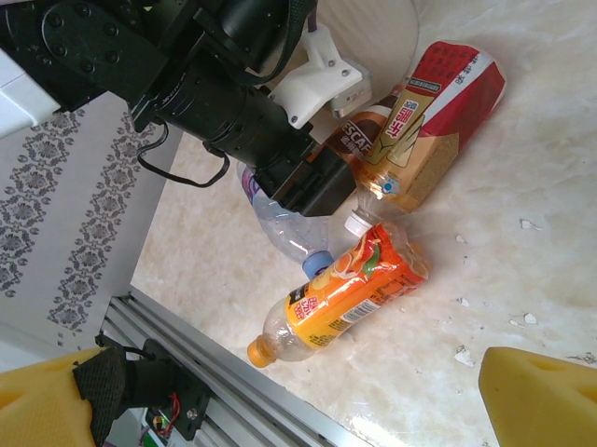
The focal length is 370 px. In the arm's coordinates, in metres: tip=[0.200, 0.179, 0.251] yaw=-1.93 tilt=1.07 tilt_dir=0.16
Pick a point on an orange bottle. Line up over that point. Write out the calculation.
Orange bottle: pixel (345, 298)
Where the gripper would land: (528, 379)
Gap right in the image: about -0.111 m
Gap up in the image: about 0.066 m
Image right, in the arm's axes = (cos(yaw), sin(yaw)) = (cos(-1.93), sin(-1.93)) = (-0.352, -0.936)
Image up, in the arm's axes = (-sin(yaw), cos(yaw)) = (0.936, -0.352)
Move = gap right * image right + gap up * image up = -0.111 * (-0.352, -0.936) + 0.066 * (0.936, -0.352) = (0.101, 0.081) m
Goal = tip + move = (0.200, 0.179) + (0.101, 0.081) = (0.301, 0.260) m
Distance to move = sqrt(0.101^2 + 0.081^2) = 0.129 m
Lined up before moving (within 0.02 m)? 0.129 >= 0.02, so no
